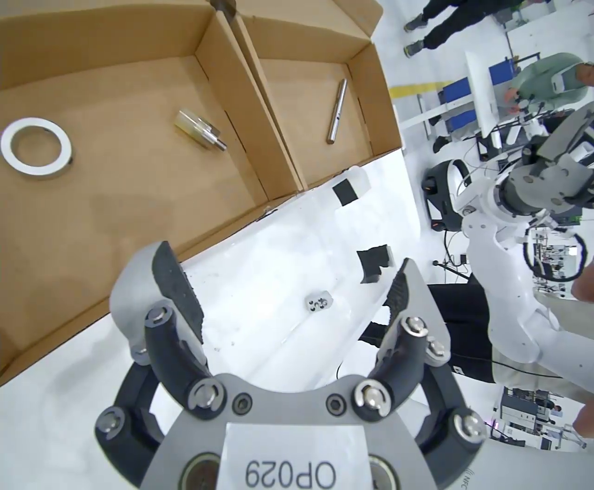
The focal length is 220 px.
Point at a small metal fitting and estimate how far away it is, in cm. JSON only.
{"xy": [200, 129], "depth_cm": 24.6}
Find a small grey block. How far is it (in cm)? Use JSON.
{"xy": [319, 301], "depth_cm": 35.1}
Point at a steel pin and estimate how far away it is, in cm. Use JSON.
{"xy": [336, 110], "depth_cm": 40.6}
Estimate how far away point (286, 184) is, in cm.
28.2
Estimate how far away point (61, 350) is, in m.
0.179
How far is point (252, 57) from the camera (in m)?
0.236
